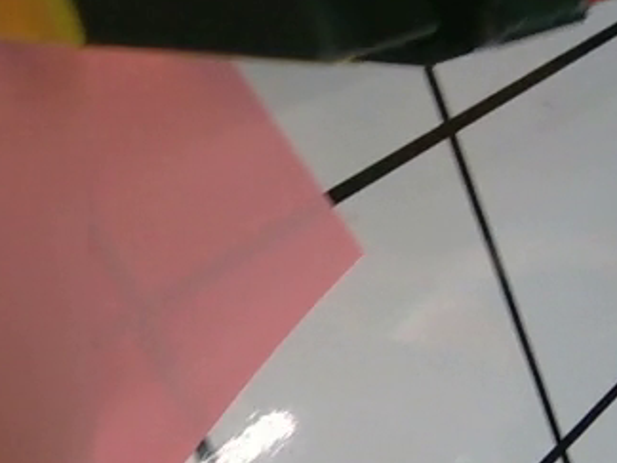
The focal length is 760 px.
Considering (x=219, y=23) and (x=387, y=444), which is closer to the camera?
(x=219, y=23)

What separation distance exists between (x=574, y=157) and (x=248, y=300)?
0.403ft

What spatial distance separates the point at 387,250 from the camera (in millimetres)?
188

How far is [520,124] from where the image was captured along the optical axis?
22.1cm

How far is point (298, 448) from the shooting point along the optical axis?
0.549 feet

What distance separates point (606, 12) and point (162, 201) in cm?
16.7

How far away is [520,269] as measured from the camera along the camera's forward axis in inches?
8.56

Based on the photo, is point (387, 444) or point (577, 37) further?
point (577, 37)

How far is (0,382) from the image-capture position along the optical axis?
0.426 feet

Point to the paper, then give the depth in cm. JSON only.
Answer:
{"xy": [65, 288], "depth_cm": 13.8}

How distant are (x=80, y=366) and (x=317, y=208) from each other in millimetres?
66

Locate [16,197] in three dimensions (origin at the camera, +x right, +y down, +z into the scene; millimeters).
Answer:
(-53, -6, 135)

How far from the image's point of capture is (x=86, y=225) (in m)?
0.142

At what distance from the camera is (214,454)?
15.4cm

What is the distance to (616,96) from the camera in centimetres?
25.0

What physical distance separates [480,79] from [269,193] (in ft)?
0.253

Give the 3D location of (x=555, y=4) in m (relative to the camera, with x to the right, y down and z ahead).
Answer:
(0.024, -0.022, 0.078)

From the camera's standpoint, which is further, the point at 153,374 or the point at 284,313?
the point at 284,313
